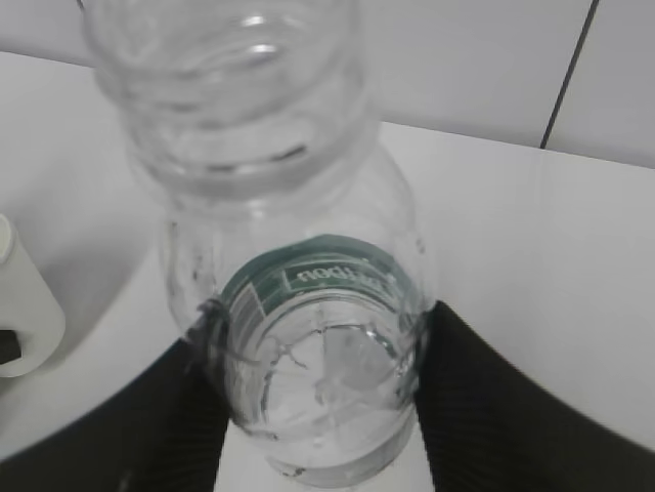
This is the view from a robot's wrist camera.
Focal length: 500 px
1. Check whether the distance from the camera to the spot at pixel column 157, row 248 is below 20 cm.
Nope
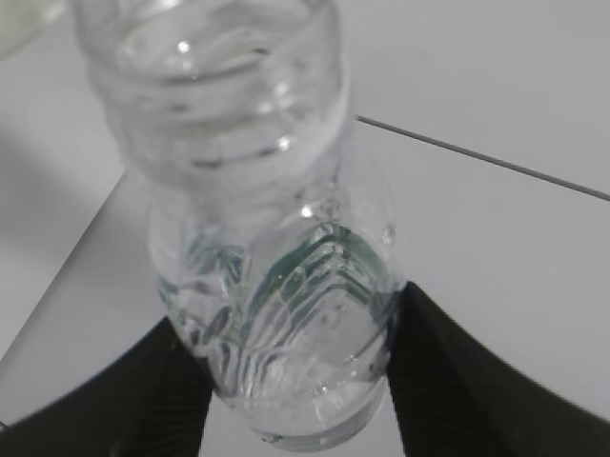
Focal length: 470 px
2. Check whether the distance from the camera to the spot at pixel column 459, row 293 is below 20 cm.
Nope
